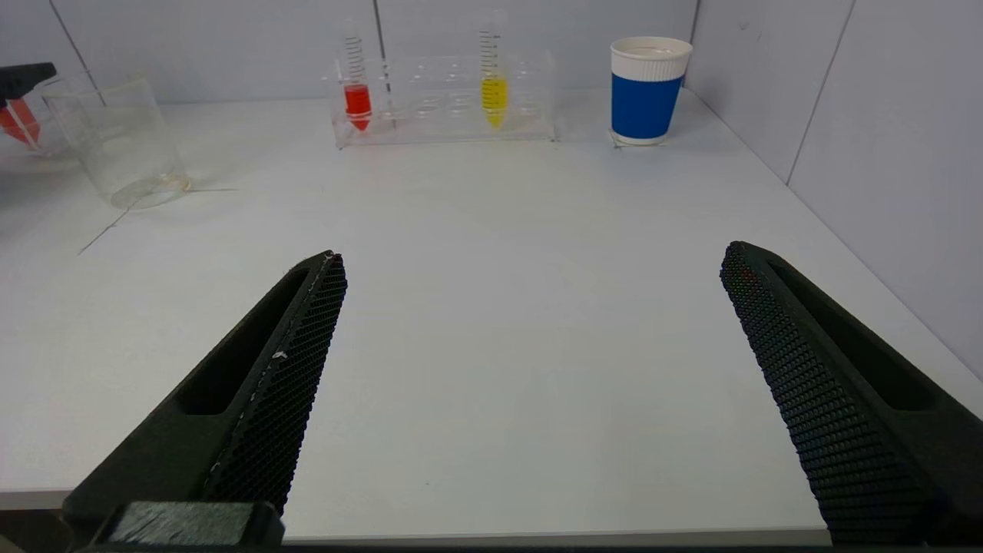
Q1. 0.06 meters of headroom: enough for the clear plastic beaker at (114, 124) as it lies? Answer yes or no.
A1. no

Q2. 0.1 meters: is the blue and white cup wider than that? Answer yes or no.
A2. no

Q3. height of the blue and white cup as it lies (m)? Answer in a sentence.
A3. It stands 0.091 meters high.

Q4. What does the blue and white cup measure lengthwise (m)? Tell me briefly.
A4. Maybe 0.108 meters.

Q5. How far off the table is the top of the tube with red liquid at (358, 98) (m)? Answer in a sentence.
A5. Its top is 0.102 meters up.

